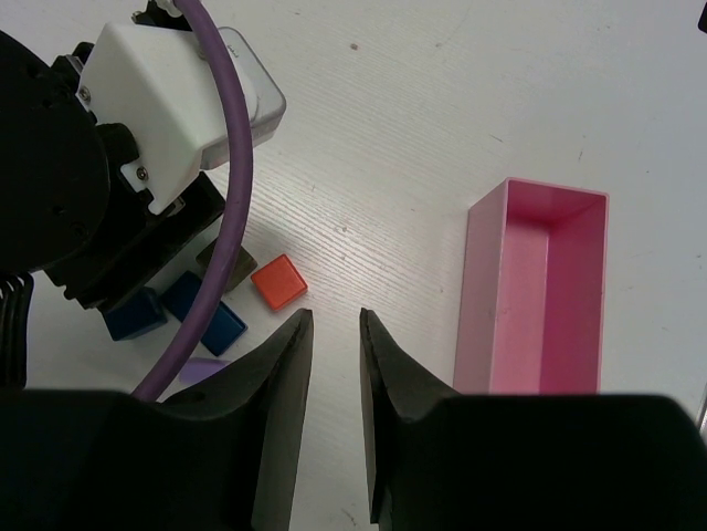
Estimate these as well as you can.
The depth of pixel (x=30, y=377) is 12.0 in.
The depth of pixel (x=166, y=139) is 6.2 in.
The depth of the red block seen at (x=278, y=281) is 11.9 in.
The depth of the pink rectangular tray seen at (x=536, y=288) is 13.8 in.
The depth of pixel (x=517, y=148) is 14.4 in.
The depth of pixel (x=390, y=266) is 13.5 in.
